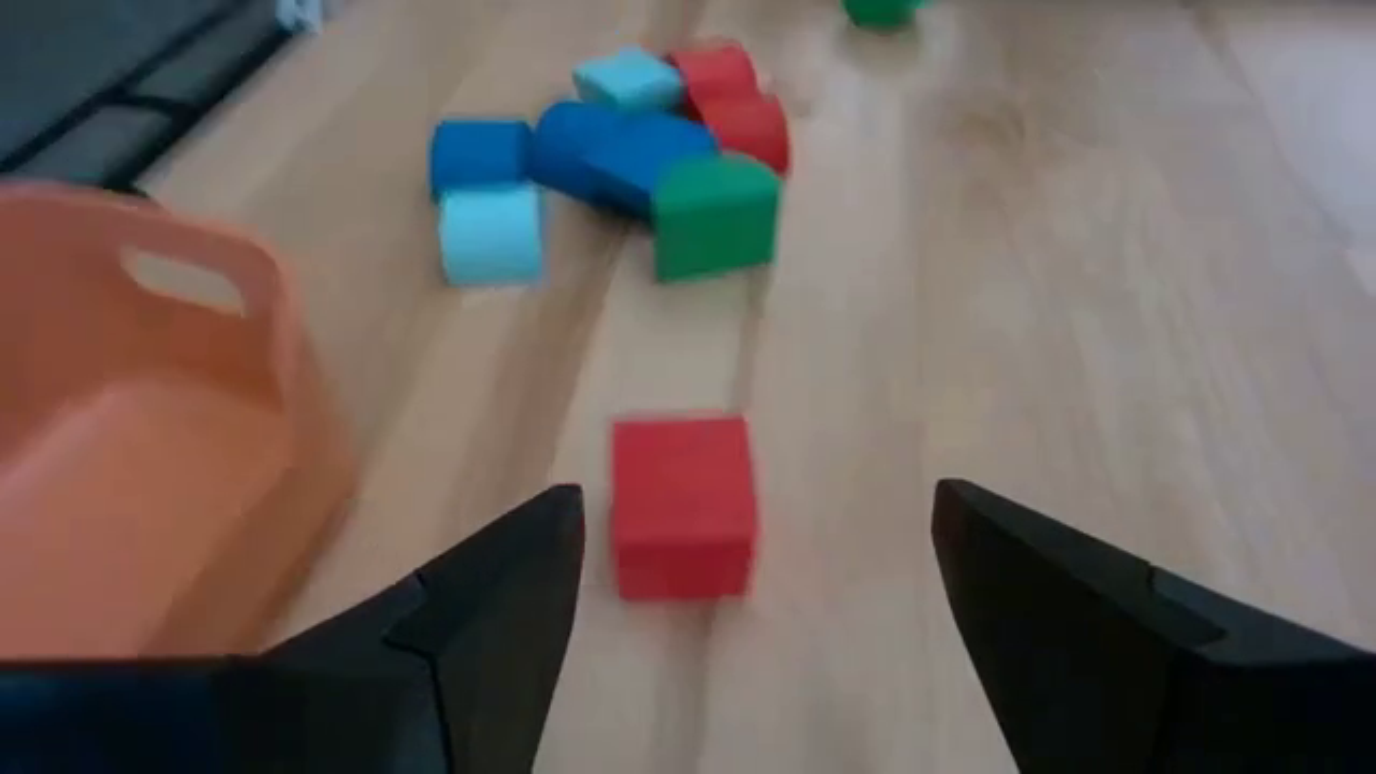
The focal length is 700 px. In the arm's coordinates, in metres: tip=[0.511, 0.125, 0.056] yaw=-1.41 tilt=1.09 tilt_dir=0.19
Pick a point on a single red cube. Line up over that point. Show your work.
Single red cube: at (682, 506)
Going straight down, the gripper lands at: (754, 645)
Offset right in the picture ≈ -0.015 m
Offset up in the picture ≈ 0.016 m
Picture right, in the arm's axes = (cos(yaw), sin(yaw)) = (cos(-1.41), sin(-1.41)) = (0.160, -0.987)
Picture up, in the arm's axes = (-sin(yaw), cos(yaw)) = (0.987, 0.160)
Move = offset right * picture right + offset up * picture up = -0.015 * (0.160, -0.987) + 0.016 * (0.987, 0.160) = (0.013, 0.017) m
Target = tip + move = (0.511, 0.125) + (0.013, 0.017) = (0.524, 0.142) m
Length of the move = sqrt(0.013^2 + 0.017^2) = 0.021 m
Already lined up (within 0.02 m)? 0.021 >= 0.02, so no
